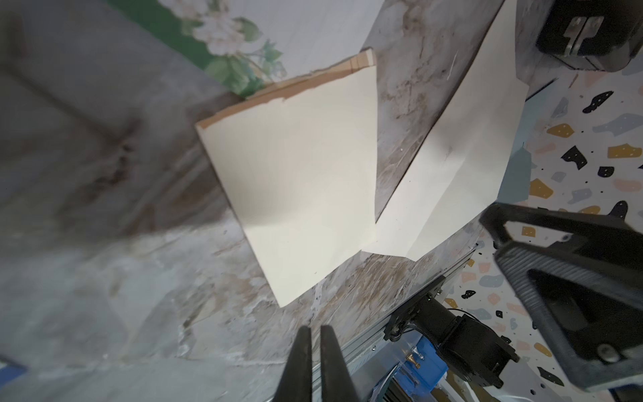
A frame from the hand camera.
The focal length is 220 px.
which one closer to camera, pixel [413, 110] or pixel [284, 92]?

Pixel [284, 92]

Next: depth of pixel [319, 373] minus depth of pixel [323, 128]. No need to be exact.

18 centimeters

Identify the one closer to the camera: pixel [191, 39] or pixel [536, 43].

Pixel [191, 39]

